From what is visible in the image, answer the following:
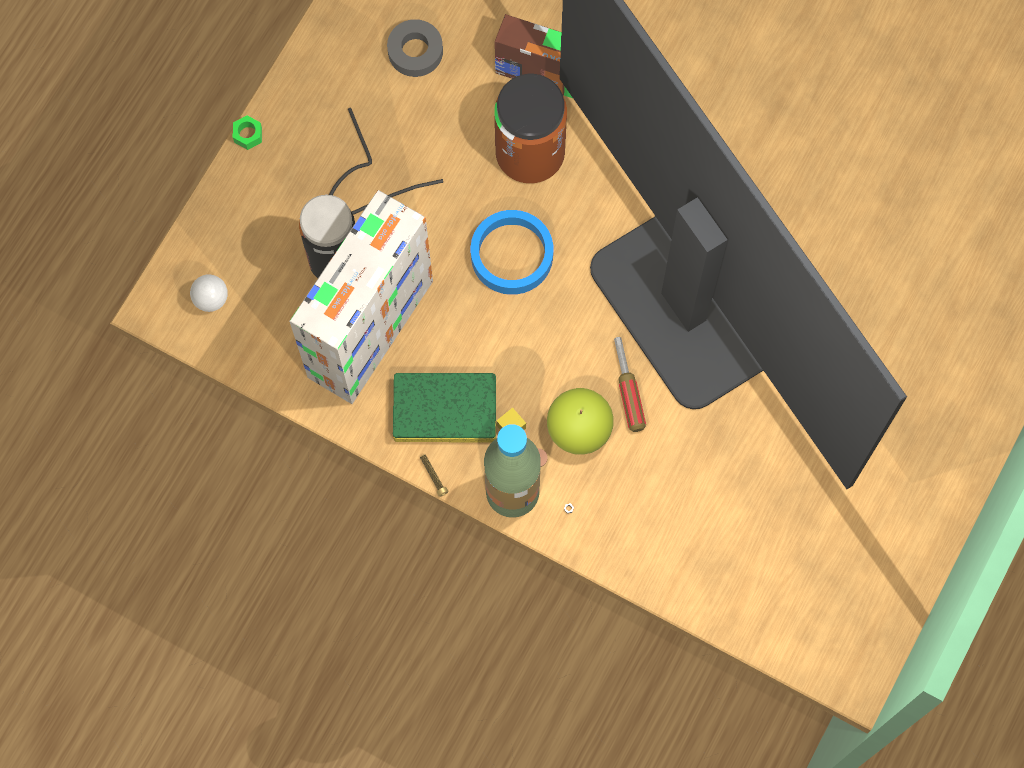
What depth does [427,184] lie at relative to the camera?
2.590 meters

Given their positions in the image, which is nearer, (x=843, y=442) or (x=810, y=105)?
(x=843, y=442)

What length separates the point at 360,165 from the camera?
259.6cm

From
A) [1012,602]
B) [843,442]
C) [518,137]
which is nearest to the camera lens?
[843,442]

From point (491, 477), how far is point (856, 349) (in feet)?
1.472

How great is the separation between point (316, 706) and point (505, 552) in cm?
34.9

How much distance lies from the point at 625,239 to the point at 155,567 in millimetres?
1021

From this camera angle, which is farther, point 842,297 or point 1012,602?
point 1012,602

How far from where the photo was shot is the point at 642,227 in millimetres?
2568

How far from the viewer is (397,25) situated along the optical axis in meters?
2.630

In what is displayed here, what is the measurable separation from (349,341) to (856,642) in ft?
2.121

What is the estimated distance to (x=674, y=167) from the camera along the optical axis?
91.01 inches

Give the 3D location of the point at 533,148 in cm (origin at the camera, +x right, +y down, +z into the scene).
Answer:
(2.4, -26.3, 248.5)

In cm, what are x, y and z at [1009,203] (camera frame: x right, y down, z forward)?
(57.7, -20.9, 258.5)

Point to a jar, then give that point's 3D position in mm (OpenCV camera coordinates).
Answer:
(530,128), at (20, -282, 2459)

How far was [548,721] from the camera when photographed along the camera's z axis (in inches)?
124.51

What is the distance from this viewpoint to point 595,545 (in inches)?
97.40

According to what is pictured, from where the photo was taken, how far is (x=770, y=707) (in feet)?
10.390
